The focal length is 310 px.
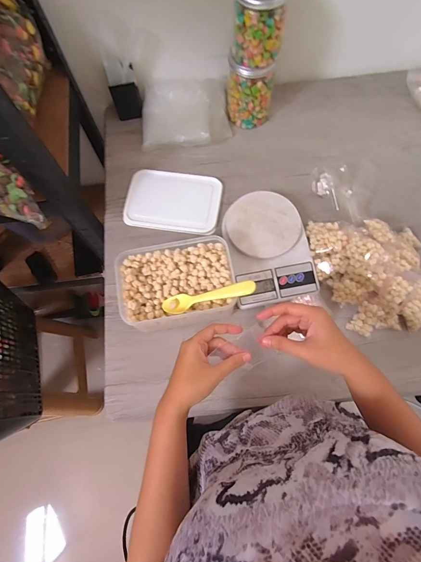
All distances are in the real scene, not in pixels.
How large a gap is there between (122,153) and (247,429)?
60.4 cm

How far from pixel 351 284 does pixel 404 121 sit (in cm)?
42.1

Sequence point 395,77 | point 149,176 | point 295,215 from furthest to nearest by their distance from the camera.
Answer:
point 395,77, point 149,176, point 295,215

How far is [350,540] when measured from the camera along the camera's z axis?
0.624ft

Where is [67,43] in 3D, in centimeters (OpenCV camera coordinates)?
(-28.6, -47.0, 65.5)

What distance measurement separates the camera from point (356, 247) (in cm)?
51.4

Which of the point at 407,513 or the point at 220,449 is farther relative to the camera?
the point at 220,449

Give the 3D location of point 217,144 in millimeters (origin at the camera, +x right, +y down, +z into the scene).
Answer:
(15, -285, 678)

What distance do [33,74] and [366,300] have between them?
671mm

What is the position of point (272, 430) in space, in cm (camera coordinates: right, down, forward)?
(7.3, 17.6, 34.7)

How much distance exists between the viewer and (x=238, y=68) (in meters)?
0.597

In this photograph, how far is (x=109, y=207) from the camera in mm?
643

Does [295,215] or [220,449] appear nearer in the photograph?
[220,449]

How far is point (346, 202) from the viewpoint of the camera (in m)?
0.582

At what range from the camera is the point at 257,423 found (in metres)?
0.363

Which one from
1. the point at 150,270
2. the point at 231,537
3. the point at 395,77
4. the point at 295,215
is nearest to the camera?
the point at 231,537

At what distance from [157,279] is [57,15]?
0.548 metres

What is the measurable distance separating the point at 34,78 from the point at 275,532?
2.288 ft

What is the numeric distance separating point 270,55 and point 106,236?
433 mm

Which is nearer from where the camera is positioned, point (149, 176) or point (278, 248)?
point (278, 248)

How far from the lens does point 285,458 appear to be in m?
0.276

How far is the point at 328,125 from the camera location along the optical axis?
2.330 feet

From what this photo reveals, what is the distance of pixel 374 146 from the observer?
0.669 metres
